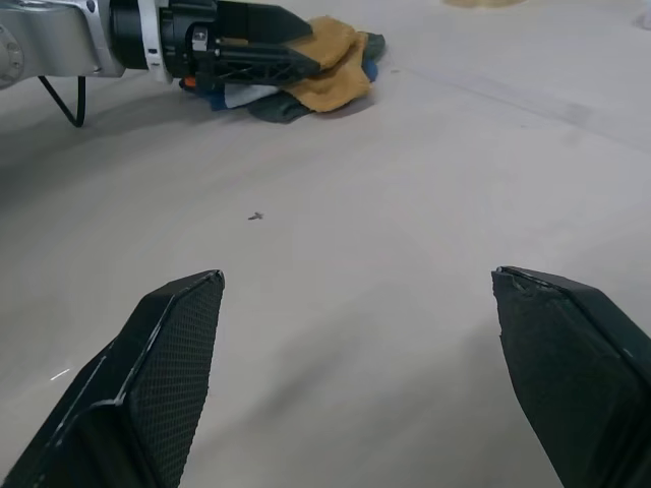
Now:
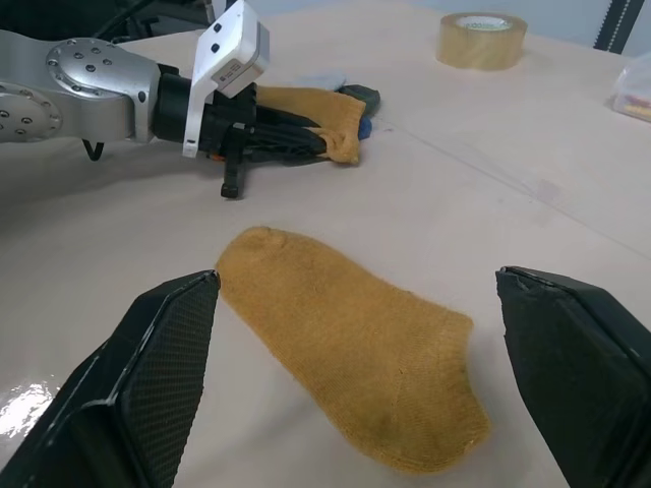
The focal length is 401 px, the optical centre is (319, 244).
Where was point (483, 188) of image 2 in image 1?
[504, 117]
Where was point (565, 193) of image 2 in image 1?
[596, 114]
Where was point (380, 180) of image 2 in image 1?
[390, 118]
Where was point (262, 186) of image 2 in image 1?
[264, 134]
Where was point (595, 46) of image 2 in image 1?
out of view
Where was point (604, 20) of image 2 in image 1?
out of view
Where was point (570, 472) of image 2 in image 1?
on the gripper
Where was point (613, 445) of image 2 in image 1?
on the gripper
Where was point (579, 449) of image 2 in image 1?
on the gripper
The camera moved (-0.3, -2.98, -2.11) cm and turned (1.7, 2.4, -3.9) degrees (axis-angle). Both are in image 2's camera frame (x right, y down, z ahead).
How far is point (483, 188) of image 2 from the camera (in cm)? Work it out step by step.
Same point in image 1: (504, 117)
Lens distortion: small
Corrected for the turn = (504, 117) rotated by (-1.7, -2.4, 3.9) degrees = (490, 144)
Shift in y = 144 - 188 = -44 px
Pixels from centre = 144 - 244 = -100 px
Depth = (focal length * move down - pixels from centre * move ahead) / shift = (401 * (-2.98) - (-100) * (-2.11)) / (-44) = (-1194.98 - 211) / (-44) = -1405.98 / (-44) = 32.0 cm
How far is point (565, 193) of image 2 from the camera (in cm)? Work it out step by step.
Same point in image 1: (596, 114)
Lens distortion: small
Corrected for the turn = (596, 114) rotated by (-1.7, -2.4, 3.9) degrees = (577, 148)
Shift in y = 148 - 193 = -45 px
Pixels from centre = 148 - 244 = -96 px
Depth = (focal length * move down - pixels from centre * move ahead) / shift = (401 * (-2.98) - (-96) * (-2.11)) / (-45) = (-1194.98 - 202.56) / (-45) = -1397.54 / (-45) = 31.1 cm
